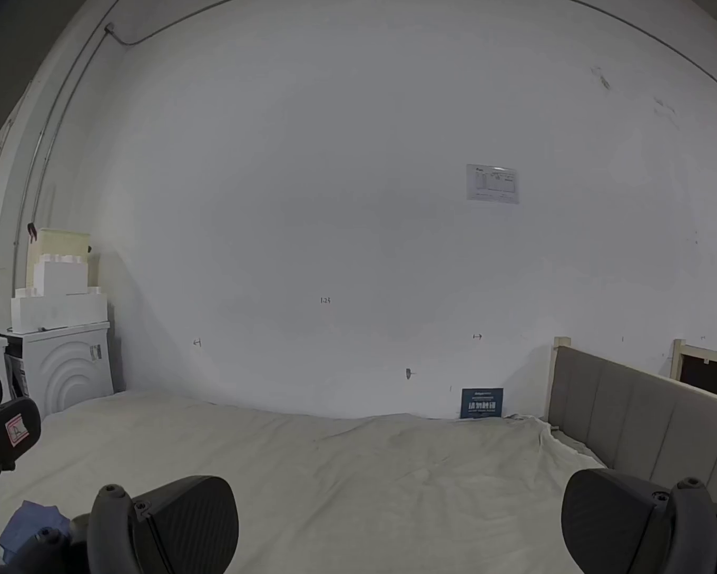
Pixel [525, 207] and pixel [456, 408]: distance in cm? A rough figure will do. Return JSON. -> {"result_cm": 89}
Does the gap between the lens and pixel [456, 408] exceed 200 cm? Return JSON. -> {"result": false}
Along the viewing direction, how far away is pixel [493, 334] in cm? A rough figure will do. Return JSON. -> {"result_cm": 109}
Pixel [250, 255] or pixel [602, 496], which one's closer? Return JSON. -> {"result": "pixel [602, 496]"}
what is the distance from camera to pixel [261, 191] minus the distance to pixel [463, 382]
Use cm. A rough figure will do. Return JSON. -> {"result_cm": 17}
Range to pixel [525, 207] in cm? A rough figure will do. Return JSON. -> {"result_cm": 110}
How far apart, point to point, are pixel [602, 496] and pixel [250, 255] in cm? A rough figure will do. Return JSON. -> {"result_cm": 134}
How much is the distance from pixel [463, 382] to pixel [493, 334] in cm? A rough figure will do. Return JSON. -> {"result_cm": 23}
